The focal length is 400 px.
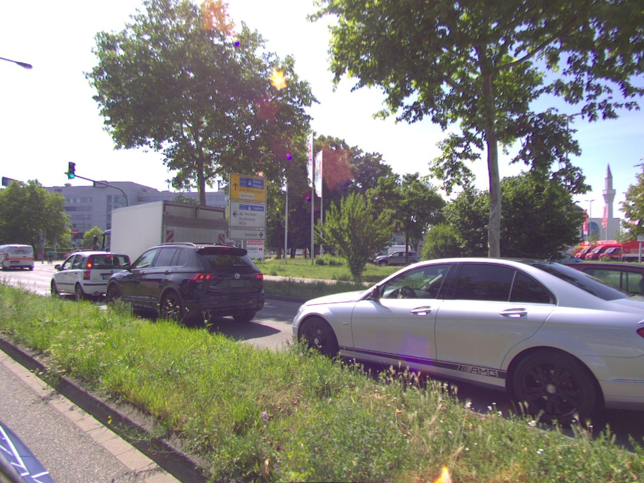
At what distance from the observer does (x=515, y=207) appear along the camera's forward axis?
16.8m

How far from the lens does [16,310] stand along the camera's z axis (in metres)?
8.31

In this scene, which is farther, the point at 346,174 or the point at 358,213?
the point at 346,174

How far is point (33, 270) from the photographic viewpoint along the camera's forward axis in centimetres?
3149

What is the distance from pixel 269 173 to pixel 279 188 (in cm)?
91

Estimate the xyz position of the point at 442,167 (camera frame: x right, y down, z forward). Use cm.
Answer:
(454, -270, 1505)

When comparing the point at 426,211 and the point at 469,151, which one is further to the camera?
the point at 426,211

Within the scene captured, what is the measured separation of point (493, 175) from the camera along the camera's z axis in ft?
35.8

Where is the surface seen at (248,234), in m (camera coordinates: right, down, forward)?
(-3.38, -0.34, 18.49)

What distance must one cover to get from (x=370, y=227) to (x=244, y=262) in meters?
16.7

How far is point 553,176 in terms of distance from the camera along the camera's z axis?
12.8 meters

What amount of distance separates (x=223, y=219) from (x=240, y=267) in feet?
25.8

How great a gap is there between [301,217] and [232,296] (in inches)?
2143

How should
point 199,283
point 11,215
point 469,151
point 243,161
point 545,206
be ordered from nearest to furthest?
point 199,283, point 469,151, point 545,206, point 243,161, point 11,215

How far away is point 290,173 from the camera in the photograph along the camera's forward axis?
64.8 feet

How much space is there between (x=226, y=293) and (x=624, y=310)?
607 centimetres

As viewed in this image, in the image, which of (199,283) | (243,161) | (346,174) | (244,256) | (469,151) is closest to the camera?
(199,283)

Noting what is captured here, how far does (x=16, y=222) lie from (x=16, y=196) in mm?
5740

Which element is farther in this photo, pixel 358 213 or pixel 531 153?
pixel 358 213

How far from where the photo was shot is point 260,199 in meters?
18.9

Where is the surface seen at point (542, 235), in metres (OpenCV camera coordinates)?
(9.28, -0.26, 16.85)

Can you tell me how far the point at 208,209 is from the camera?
48.8 feet

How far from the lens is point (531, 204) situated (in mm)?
17857
